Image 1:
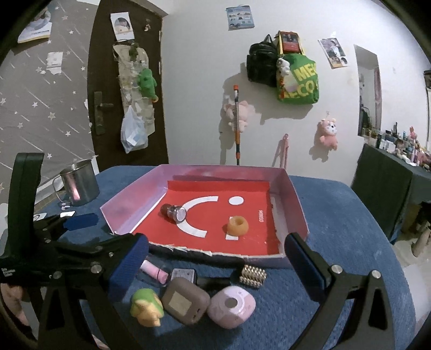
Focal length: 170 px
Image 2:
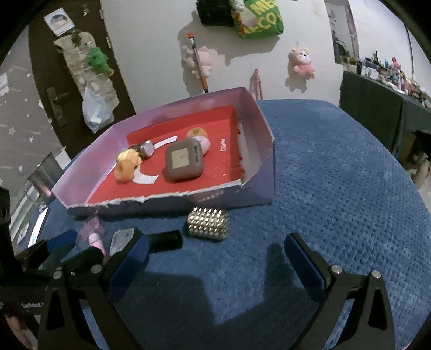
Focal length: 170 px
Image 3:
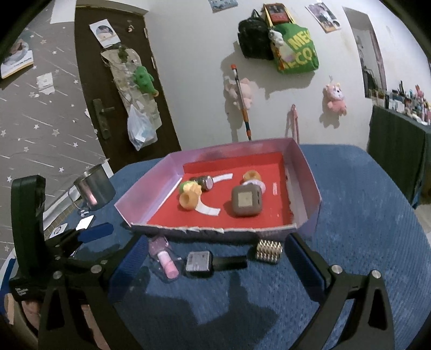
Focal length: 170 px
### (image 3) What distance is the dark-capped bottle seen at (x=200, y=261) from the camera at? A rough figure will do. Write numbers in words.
Nineteen centimetres.

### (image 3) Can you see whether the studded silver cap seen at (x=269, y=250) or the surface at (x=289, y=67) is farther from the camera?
The surface at (x=289, y=67).

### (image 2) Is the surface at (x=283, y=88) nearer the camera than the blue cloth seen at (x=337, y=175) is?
Nope.

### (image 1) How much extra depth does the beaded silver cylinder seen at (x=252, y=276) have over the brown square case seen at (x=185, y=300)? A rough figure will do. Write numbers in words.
Four centimetres.

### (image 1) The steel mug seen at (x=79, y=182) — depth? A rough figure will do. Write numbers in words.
Thirty-five centimetres.

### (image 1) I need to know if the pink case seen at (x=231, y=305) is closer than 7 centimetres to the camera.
Nope.

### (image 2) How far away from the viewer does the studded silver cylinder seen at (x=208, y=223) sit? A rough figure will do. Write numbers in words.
Thirteen centimetres.

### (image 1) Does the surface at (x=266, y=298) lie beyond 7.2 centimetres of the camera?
Yep.

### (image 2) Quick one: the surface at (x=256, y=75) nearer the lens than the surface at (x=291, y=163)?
Nope.

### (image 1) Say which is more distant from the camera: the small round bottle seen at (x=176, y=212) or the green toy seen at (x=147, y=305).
The small round bottle.

